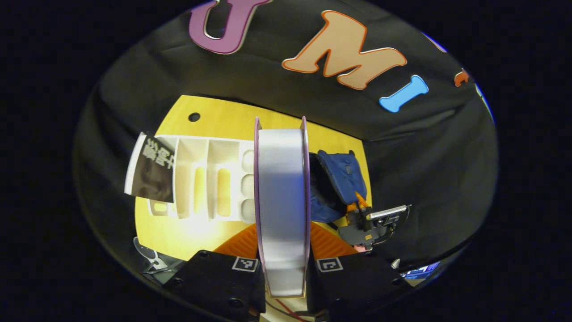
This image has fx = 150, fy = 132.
Does the spot at (x=211, y=104) lie beyond 0.31 m of the camera? Return JSON. Answer: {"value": true}
what is distance of the spot at (x=285, y=55) to the camera
Use meters. Return JSON. Answer: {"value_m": 0.302}
Which of the two, the spot at (x=250, y=264) or the spot at (x=235, y=116), is further from the camera? Return JSON. Answer: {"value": "spot at (x=235, y=116)"}
how far the spot at (x=170, y=179) from the spot at (x=324, y=236)
Use meters. Return JSON. Answer: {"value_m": 0.421}
Give the depth of the spot at (x=170, y=179) relative to the camera. Use meters. Return JSON. Answer: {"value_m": 0.311}
Find the depth of the spot at (x=324, y=236). Use meters. Return JSON. Answer: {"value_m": 0.101}
distance from the spot at (x=235, y=116) to the spot at (x=250, y=264)? Use meters. Return JSON. Answer: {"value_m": 0.656}
